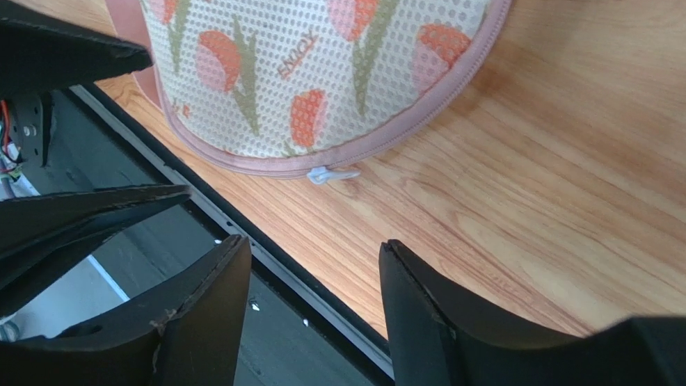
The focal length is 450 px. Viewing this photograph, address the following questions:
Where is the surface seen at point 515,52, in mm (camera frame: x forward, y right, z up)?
(151, 57, 46)

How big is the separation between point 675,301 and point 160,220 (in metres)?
0.274

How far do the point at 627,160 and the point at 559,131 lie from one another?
2.1cm

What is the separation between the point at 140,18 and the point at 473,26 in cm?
17.6

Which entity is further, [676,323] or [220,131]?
[220,131]

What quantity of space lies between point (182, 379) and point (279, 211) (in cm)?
15.7

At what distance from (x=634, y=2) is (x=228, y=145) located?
14.6 centimetres

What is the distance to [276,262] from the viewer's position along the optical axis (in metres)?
0.246

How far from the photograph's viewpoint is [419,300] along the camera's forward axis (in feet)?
0.299

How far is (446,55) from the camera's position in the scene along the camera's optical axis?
5.34 inches

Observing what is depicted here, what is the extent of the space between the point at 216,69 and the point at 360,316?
0.439 ft

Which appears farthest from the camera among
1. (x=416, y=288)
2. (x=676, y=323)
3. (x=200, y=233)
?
(x=200, y=233)

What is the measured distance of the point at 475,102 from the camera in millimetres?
163

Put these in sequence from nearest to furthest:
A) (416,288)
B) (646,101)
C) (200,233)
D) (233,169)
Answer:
(416,288) → (646,101) → (233,169) → (200,233)

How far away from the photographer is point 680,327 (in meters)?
0.035

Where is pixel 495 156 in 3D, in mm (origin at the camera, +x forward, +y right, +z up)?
(164, 54, 13)

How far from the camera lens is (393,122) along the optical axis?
15.1cm

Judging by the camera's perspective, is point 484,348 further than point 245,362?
No

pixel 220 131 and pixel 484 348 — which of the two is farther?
pixel 220 131

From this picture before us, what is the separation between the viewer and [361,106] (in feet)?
0.512

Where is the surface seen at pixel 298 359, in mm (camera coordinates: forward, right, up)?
(251, -26, -94)

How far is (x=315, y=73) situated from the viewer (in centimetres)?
16.6

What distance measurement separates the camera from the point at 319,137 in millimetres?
168
